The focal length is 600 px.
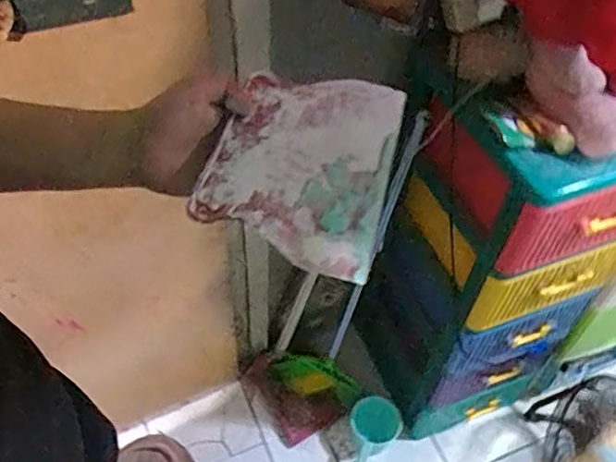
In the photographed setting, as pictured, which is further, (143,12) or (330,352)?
(330,352)

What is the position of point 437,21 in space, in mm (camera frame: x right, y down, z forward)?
(236, -383, 1100)

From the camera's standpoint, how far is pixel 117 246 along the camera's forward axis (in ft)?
3.97

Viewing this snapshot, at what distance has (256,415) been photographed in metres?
1.85

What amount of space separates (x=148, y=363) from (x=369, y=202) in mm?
1223

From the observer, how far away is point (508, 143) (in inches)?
42.08

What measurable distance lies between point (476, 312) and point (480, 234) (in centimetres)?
17.5

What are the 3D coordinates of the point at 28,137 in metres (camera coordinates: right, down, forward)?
(-0.228, -0.076, 0.489)

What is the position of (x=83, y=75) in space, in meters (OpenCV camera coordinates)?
(-0.348, -0.242, 0.932)

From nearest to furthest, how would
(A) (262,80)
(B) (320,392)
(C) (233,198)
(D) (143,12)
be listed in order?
(C) (233,198), (A) (262,80), (D) (143,12), (B) (320,392)

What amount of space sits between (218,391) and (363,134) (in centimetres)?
152.8

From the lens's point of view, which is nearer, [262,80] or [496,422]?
[262,80]

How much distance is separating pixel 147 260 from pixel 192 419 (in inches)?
29.86

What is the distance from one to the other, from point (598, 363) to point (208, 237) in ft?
4.73

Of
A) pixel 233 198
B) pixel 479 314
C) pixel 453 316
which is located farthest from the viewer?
pixel 453 316

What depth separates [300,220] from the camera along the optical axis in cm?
46.0

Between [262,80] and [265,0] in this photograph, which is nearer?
[262,80]

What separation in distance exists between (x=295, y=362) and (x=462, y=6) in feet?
3.98

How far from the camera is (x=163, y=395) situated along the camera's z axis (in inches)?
66.91

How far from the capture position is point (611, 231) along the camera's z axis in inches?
46.43

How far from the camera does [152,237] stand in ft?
4.04

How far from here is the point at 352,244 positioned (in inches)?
17.57

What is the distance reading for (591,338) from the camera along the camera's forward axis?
1.76 metres
